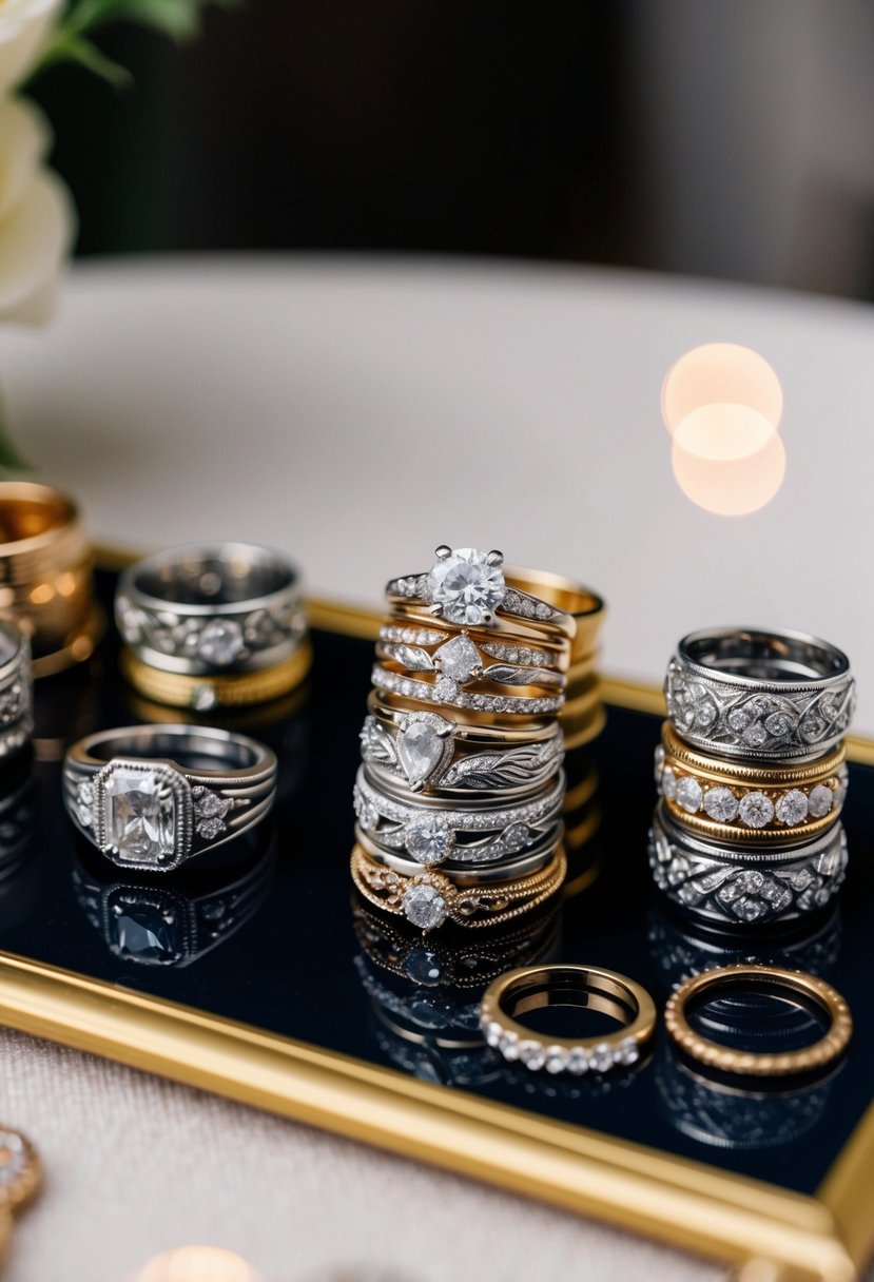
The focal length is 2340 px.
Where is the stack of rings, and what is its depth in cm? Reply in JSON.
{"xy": [470, 741], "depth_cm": 24.5}
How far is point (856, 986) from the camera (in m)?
0.24
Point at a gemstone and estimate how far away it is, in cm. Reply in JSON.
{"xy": [140, 814], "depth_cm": 25.1}
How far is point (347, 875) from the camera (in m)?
0.26
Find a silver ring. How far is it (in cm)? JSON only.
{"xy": [167, 790], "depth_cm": 25.2}
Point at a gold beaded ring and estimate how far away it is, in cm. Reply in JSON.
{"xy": [760, 1060], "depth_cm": 22.4}
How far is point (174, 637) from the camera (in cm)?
29.5
